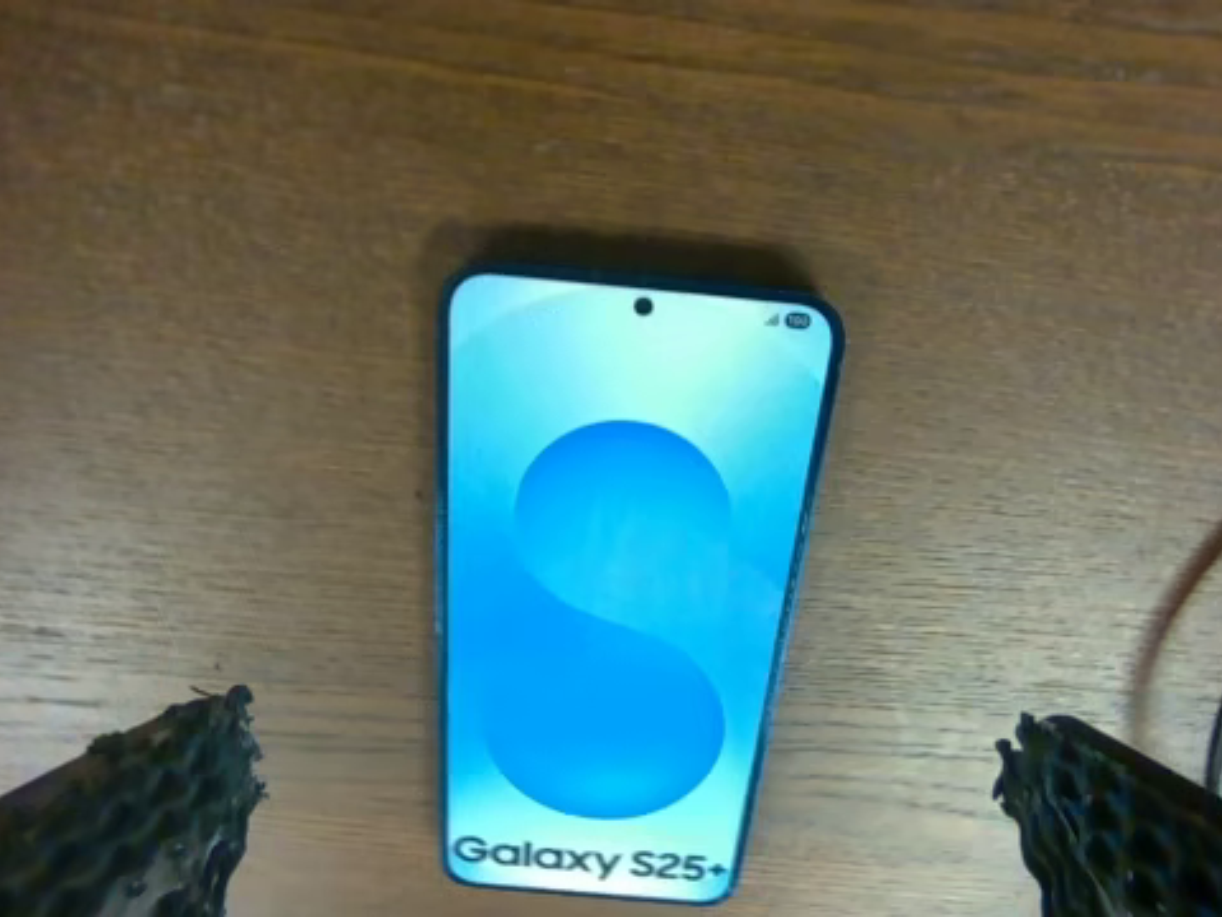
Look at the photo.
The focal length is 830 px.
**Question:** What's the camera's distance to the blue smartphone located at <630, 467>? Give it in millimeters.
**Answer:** Estimated at 164 millimeters.

